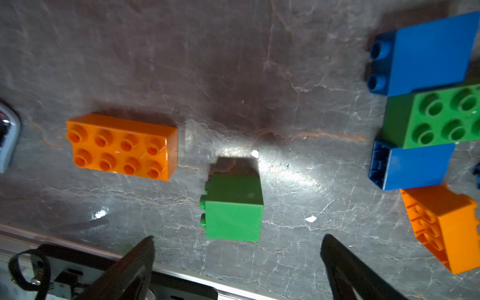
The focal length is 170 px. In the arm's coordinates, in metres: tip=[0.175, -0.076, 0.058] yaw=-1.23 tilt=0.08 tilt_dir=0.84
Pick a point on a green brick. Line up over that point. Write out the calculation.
Green brick: pixel (430, 118)
Spot straight below the gripper: (237, 217)
Gap right in the image ≈ 0.111 m
Gap up in the image ≈ 0.061 m
Image right, in the arm's axes = (cos(yaw), sin(yaw)) = (cos(-1.23), sin(-1.23)) = (0.334, -0.942)
Image up, in the arm's axes = (-sin(yaw), cos(yaw)) = (0.942, 0.334)
Move = gap right * image right + gap up * image up = 0.111 * (0.334, -0.942) + 0.061 * (0.942, 0.334) = (0.095, -0.084) m
New position = tip + move = (0.175, -0.076) + (0.095, -0.084) = (0.270, -0.160) m
Distance to move = sqrt(0.095^2 + (-0.084)^2) = 0.127 m
Lined up before moving (within 0.02 m)? 0.127 >= 0.02, so no
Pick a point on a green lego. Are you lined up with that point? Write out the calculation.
Green lego: pixel (232, 201)
Spot straight below the gripper: (237, 217)
Gap right in the image ≈ -0.004 m
Gap up in the image ≈ 0.011 m
Image right, in the arm's axes = (cos(yaw), sin(yaw)) = (cos(-1.23), sin(-1.23)) = (0.334, -0.942)
Image up, in the arm's axes = (-sin(yaw), cos(yaw)) = (0.942, 0.334)
Move = gap right * image right + gap up * image up = -0.004 * (0.334, -0.942) + 0.011 * (0.942, 0.334) = (0.009, 0.007) m
New position = tip + move = (0.175, -0.076) + (0.009, 0.007) = (0.184, -0.069) m
Distance to move = sqrt(0.009^2 + 0.007^2) = 0.011 m
Lined up (within 0.02 m)? 0.011 < 0.02, so yes
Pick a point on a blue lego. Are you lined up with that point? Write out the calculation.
Blue lego: pixel (420, 55)
Spot straight below the gripper: (237, 217)
Gap right in the image ≈ 0.097 m
Gap up in the image ≈ 0.091 m
Image right, in the arm's axes = (cos(yaw), sin(yaw)) = (cos(-1.23), sin(-1.23)) = (0.334, -0.942)
Image up, in the arm's axes = (-sin(yaw), cos(yaw)) = (0.942, 0.334)
Move = gap right * image right + gap up * image up = 0.097 * (0.334, -0.942) + 0.091 * (0.942, 0.334) = (0.118, -0.061) m
New position = tip + move = (0.175, -0.076) + (0.118, -0.061) = (0.293, -0.137) m
Distance to move = sqrt(0.118^2 + (-0.061)^2) = 0.133 m
Lined up (within 0.02 m)? 0.133 >= 0.02, so no
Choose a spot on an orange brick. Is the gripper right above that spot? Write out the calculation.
Orange brick: pixel (115, 145)
Spot straight below the gripper: (237, 217)
Gap right in the image ≈ -0.080 m
Gap up in the image ≈ 0.042 m
Image right, in the arm's axes = (cos(yaw), sin(yaw)) = (cos(-1.23), sin(-1.23)) = (0.334, -0.942)
Image up, in the arm's axes = (-sin(yaw), cos(yaw)) = (0.942, 0.334)
Move = gap right * image right + gap up * image up = -0.080 * (0.334, -0.942) + 0.042 * (0.942, 0.334) = (0.013, 0.089) m
New position = tip + move = (0.175, -0.076) + (0.013, 0.089) = (0.188, 0.013) m
Distance to move = sqrt(0.013^2 + 0.089^2) = 0.090 m
Lined up (within 0.02 m)? 0.090 >= 0.02, so no
